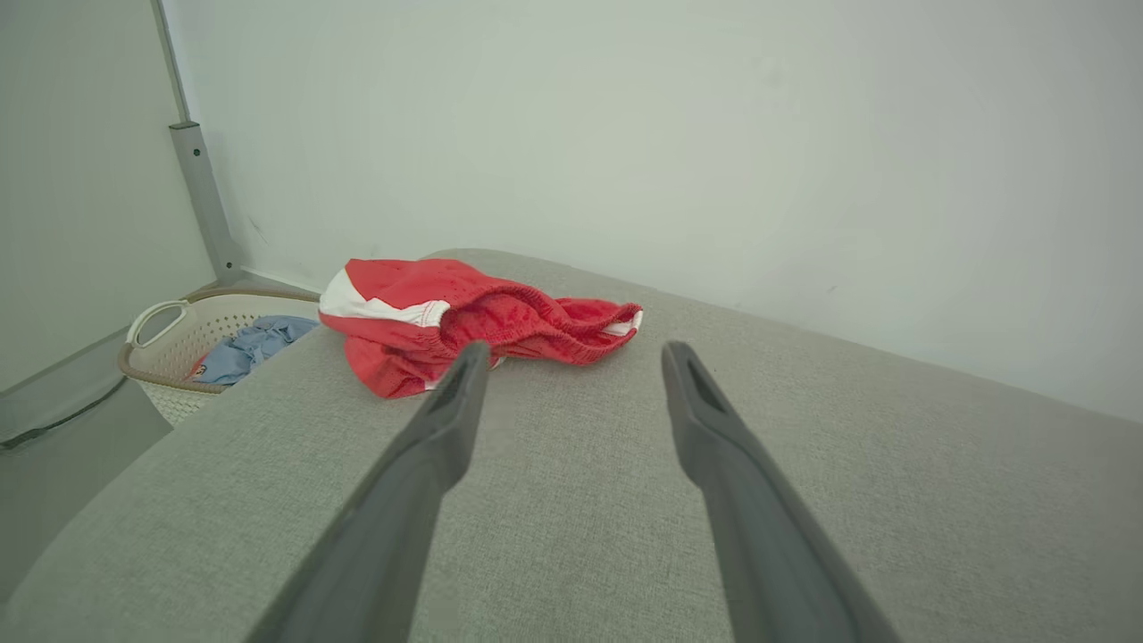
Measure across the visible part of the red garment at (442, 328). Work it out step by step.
True size ≈ 23.8 cm
Opposite edges: (332, 328), (637, 328)
Size in the image = 637 - 332 = 305 px
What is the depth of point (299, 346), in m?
0.366
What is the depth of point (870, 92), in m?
0.497
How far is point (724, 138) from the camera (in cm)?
56.0
